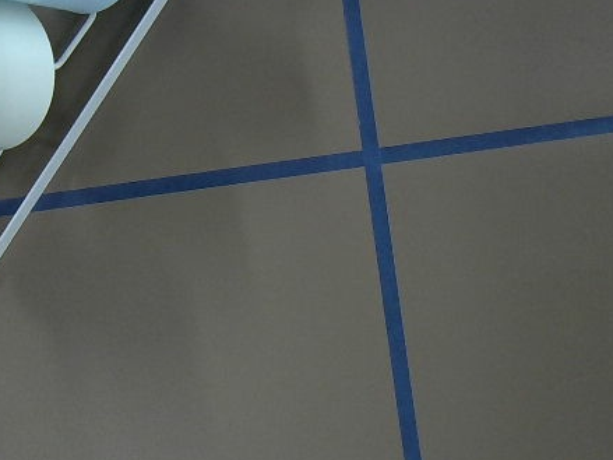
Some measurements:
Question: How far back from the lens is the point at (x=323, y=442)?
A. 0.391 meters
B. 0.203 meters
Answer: A.

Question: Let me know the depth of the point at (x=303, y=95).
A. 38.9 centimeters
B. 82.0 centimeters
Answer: A.

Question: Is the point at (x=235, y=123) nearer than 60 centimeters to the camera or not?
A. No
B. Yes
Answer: B.

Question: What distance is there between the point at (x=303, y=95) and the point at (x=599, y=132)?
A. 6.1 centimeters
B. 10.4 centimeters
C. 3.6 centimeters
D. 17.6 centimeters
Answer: D.

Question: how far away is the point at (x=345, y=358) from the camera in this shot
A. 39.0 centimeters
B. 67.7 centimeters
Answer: A.

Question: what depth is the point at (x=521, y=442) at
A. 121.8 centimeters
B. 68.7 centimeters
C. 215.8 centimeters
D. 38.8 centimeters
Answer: D.

